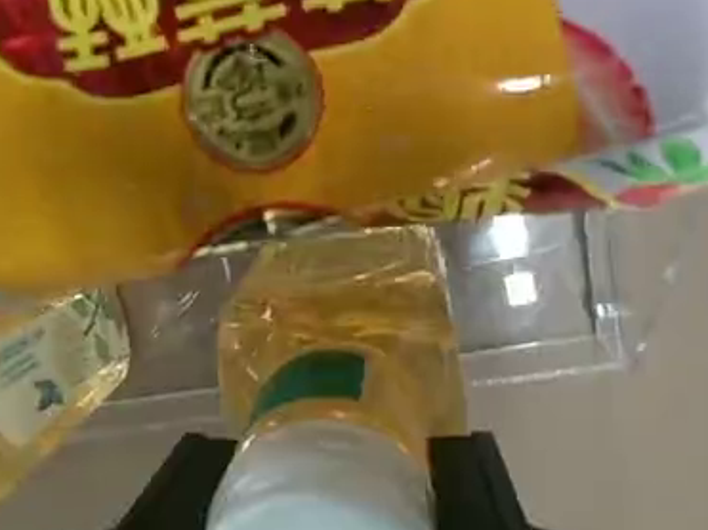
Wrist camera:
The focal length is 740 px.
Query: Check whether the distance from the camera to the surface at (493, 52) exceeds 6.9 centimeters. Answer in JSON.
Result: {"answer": true}
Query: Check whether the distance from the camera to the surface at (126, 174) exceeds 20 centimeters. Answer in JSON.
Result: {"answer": false}
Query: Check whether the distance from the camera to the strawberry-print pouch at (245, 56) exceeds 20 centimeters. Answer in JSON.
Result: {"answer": false}
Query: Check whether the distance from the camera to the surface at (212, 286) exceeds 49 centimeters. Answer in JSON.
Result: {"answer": false}
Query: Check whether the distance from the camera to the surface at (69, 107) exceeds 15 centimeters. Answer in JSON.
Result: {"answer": false}
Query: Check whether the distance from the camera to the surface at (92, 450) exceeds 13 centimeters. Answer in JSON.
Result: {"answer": true}
